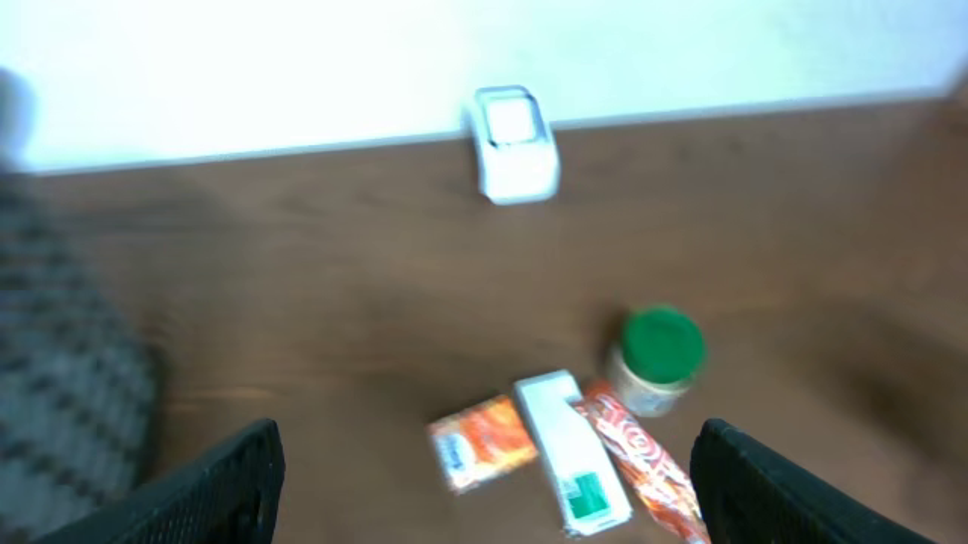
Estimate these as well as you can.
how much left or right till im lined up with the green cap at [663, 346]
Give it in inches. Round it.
6 inches right
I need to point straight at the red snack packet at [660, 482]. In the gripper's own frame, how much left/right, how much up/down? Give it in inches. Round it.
5 inches right, 10 inches down
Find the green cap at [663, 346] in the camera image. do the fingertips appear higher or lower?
lower
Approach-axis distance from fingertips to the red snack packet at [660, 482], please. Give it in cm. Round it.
21 centimetres
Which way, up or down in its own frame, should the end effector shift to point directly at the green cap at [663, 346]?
down
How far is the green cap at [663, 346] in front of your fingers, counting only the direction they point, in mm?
265 millimetres
